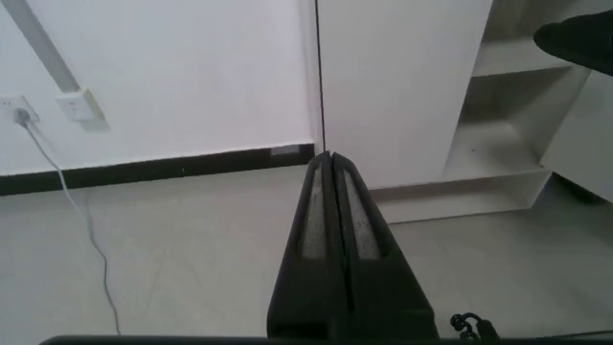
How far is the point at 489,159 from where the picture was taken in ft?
2.541

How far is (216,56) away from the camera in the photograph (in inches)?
30.87

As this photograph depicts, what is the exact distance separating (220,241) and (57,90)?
572 millimetres

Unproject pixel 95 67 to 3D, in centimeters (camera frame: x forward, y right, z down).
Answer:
(77.9, -52.4, -27.3)

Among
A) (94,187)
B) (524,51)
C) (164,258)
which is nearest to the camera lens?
(524,51)

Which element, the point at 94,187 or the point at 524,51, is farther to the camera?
the point at 94,187

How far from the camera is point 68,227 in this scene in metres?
0.896

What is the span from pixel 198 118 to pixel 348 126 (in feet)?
1.575

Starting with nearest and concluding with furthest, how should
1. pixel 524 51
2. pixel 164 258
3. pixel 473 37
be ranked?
1. pixel 473 37
2. pixel 524 51
3. pixel 164 258

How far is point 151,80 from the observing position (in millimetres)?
810

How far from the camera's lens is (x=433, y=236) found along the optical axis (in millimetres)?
812

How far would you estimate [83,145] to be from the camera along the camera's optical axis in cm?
91.4

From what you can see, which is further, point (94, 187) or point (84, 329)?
point (94, 187)

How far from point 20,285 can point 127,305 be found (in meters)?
0.306

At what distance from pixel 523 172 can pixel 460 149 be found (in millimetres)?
151

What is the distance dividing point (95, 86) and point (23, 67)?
0.159 m

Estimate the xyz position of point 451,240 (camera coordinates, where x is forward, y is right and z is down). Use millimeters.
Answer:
(803, 384, 167)

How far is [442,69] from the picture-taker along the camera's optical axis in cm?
54.4

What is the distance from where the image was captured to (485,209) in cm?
85.5

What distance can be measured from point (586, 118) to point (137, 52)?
3.315 ft

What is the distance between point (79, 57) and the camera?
0.760 m

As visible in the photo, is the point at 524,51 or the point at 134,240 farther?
the point at 134,240

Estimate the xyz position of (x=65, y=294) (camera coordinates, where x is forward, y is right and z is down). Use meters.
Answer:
(0.754, -0.581, 0.291)
